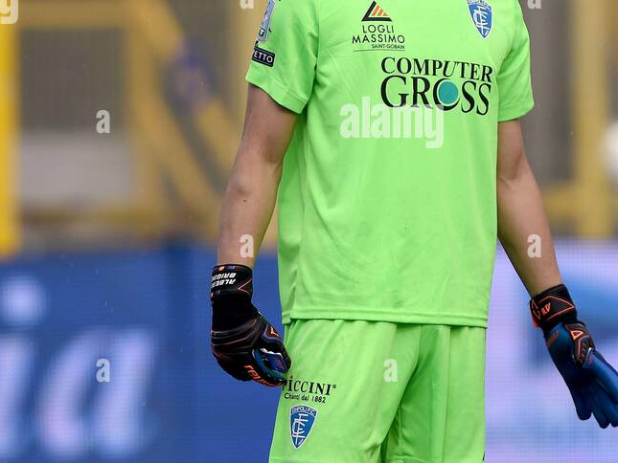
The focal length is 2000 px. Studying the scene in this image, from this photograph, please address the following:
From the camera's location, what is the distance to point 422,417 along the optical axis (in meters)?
4.24

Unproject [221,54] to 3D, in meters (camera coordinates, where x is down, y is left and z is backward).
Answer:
(-0.88, 0.43, -9.87)

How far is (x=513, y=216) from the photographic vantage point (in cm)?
444

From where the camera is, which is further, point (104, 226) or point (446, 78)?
point (104, 226)

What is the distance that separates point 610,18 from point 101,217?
2721mm

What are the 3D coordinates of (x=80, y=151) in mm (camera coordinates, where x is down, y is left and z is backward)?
(-391, 1111, -9812)

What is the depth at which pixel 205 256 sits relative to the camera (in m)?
9.50

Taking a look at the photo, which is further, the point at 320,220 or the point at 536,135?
the point at 536,135

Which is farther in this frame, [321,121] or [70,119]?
[70,119]

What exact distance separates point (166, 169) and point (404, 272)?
18.9 ft

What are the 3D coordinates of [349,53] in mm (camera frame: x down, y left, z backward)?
(-376, -84, -4209)

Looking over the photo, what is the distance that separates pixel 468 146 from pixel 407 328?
41 cm

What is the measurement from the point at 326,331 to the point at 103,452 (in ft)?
17.5

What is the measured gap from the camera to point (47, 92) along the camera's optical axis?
9.73 meters

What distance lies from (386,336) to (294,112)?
51 centimetres

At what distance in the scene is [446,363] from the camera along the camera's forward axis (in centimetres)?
422

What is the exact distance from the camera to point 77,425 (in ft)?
30.6

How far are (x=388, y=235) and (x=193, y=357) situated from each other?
523 centimetres

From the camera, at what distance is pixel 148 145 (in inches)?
386

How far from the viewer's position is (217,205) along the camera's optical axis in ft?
32.4

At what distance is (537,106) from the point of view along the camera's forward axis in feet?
31.7
